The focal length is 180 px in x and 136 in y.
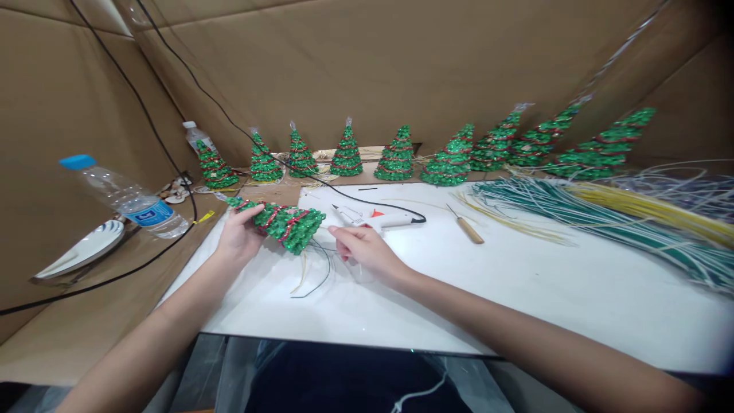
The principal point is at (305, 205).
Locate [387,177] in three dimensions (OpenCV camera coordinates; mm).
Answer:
(219, -100, 484)

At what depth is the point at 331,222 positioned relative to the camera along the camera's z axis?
379 millimetres

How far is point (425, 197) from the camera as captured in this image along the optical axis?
41.5cm

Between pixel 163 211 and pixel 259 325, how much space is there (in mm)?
302

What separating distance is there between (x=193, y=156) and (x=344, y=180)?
482 millimetres

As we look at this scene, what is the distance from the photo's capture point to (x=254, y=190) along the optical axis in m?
0.516

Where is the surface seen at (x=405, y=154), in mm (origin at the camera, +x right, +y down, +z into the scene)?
(241, -165, 441)

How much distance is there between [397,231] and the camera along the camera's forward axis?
33.6cm

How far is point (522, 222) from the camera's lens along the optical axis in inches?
12.78

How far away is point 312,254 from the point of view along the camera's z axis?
1.024ft

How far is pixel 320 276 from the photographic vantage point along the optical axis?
276 mm

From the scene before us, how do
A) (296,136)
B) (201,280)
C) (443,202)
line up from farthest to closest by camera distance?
1. (296,136)
2. (443,202)
3. (201,280)

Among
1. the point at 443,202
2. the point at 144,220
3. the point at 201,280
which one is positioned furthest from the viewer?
the point at 443,202

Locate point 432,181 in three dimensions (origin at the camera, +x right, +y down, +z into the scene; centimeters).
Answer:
(31.7, -8.1, 45.3)

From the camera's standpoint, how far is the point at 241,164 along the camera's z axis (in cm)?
67.0

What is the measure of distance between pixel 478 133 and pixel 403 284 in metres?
0.760

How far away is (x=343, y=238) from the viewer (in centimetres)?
24.0

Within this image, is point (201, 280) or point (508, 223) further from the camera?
point (508, 223)

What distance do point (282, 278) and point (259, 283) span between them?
36mm

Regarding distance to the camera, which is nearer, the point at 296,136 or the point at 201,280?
the point at 201,280

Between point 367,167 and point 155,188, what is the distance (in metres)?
0.607

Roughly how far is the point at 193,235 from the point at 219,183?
225mm

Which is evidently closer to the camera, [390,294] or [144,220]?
[390,294]
